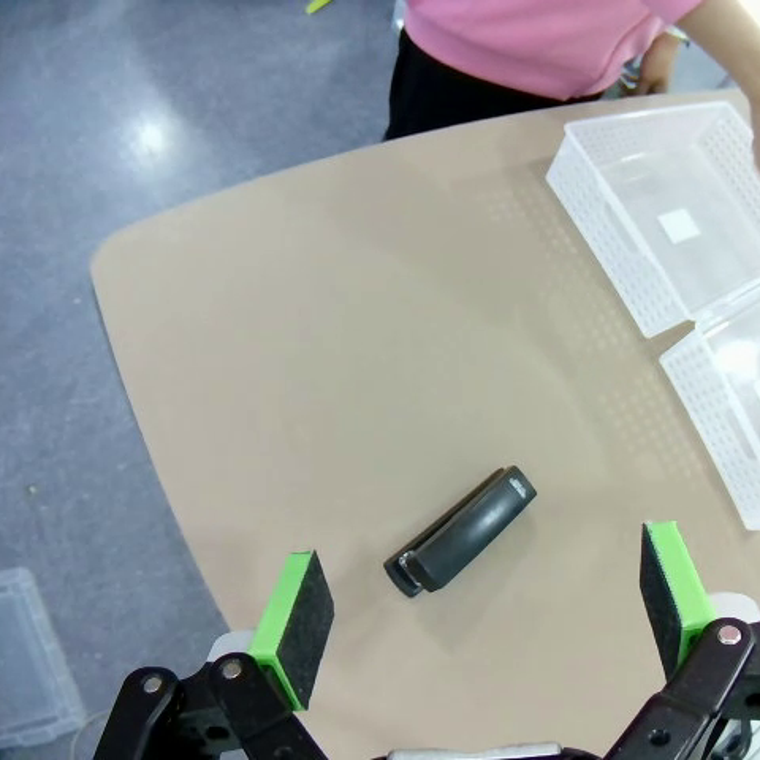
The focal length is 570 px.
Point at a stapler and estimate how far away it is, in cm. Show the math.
Pixel: (464, 531)
Opposite edges: (397, 588), (527, 482)
Span in the image = sqrt((527 - 397)^2 + (588 - 482)^2) = 168 px
Actual span: about 12.1 cm
Depth = focal length * actual span / span in the image = 570 * 12.1 / 168 = 41.1 cm
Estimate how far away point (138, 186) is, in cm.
139.9
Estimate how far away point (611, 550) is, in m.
0.45
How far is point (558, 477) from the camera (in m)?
0.46
